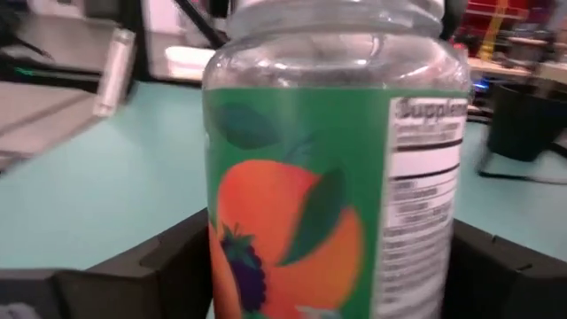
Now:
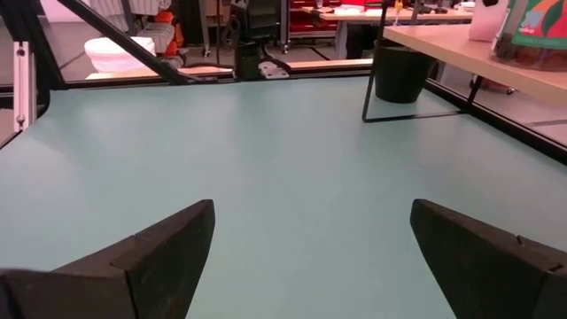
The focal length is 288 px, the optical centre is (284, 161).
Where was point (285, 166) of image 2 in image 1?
hidden
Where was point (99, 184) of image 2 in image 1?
[173, 188]
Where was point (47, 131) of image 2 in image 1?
[129, 120]
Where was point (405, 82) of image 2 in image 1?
[533, 137]
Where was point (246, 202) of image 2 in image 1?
hidden
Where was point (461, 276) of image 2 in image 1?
on the gripper
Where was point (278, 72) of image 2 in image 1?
hidden
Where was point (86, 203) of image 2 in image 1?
[157, 208]
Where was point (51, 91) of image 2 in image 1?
[139, 83]
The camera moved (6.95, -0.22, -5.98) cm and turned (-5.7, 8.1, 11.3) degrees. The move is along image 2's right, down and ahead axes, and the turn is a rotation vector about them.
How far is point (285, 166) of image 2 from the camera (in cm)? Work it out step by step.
In image 1: hidden, so can't triangulate
Depth: about 36.6 cm
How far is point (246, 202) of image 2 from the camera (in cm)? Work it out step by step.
In image 1: hidden, so can't triangulate
Depth: about 30.7 cm
